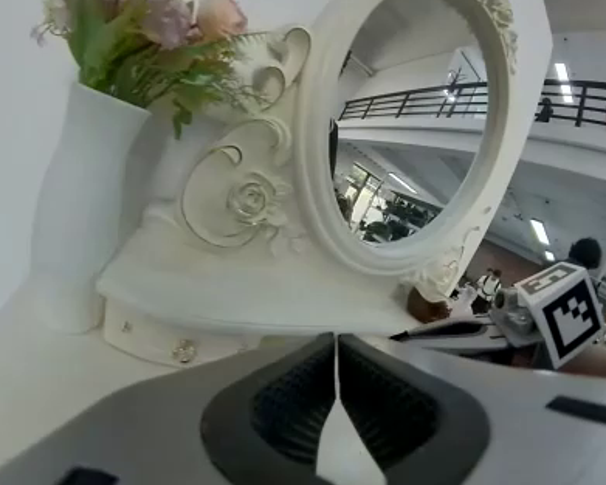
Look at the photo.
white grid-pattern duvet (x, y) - no white grid-pattern duvet visible
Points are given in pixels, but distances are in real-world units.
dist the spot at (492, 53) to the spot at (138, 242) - 803 mm
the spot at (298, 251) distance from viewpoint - 378 mm
